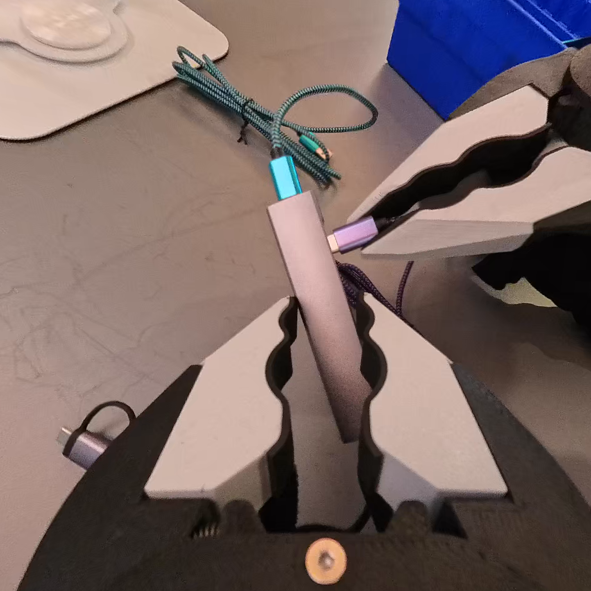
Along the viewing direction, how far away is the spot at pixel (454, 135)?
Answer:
around 0.144m
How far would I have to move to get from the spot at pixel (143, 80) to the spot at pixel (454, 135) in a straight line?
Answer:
around 0.278m
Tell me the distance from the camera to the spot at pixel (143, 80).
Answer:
around 0.313m
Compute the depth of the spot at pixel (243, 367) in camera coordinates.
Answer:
around 0.093m
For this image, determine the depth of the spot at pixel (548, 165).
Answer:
around 0.126m
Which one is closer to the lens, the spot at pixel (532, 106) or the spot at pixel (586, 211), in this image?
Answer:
the spot at pixel (586, 211)
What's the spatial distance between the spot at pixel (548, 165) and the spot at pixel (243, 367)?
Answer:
around 0.138m
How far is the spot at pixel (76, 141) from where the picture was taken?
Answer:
around 0.275m
